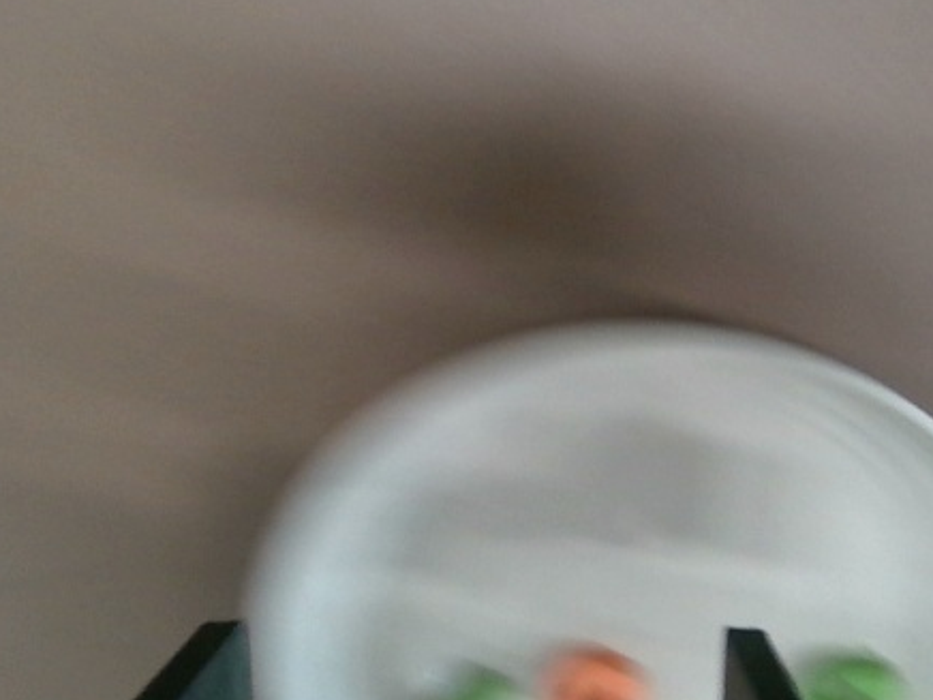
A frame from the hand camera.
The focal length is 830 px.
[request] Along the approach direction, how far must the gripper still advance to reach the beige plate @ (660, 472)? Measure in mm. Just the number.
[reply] 49
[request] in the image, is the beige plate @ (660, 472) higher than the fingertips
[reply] yes
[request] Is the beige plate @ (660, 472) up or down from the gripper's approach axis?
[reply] up
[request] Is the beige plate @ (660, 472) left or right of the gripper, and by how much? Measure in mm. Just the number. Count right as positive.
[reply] 40
